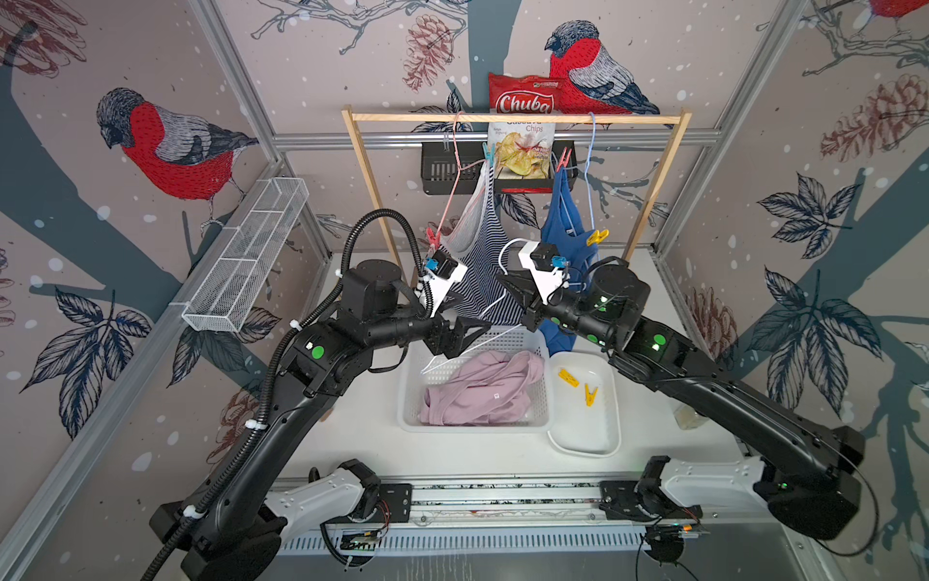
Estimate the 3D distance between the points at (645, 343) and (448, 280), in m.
0.281
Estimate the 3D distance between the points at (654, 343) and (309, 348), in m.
0.437
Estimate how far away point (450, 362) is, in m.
0.963
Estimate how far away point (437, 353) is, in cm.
52.3
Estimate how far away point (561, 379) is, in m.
0.930
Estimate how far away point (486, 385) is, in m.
0.876
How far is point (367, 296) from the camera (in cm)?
42.6
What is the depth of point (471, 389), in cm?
85.8
